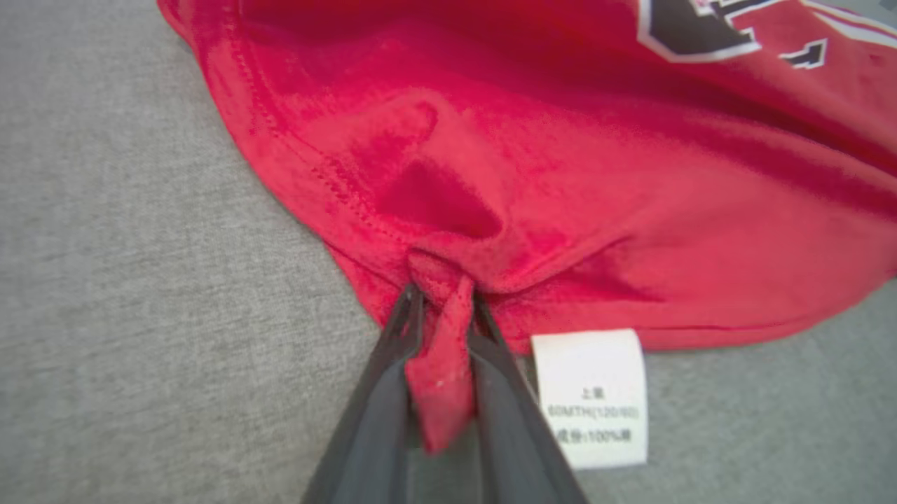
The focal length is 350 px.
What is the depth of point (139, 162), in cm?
9.5
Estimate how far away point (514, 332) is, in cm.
8.8
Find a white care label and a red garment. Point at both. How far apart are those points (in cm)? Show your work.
White care label: at (590, 362), depth ≈ 7.9 cm
Red garment: at (612, 159), depth ≈ 11.3 cm
Offset in the image plane ≈ 5.9 cm
Depth offset = 11.3 - 7.9 = 3.4 cm
Distance = √(offset in the image plane² + depth offset²) = √(5.9² + 3.4²) = 6.8 cm
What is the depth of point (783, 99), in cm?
10.9
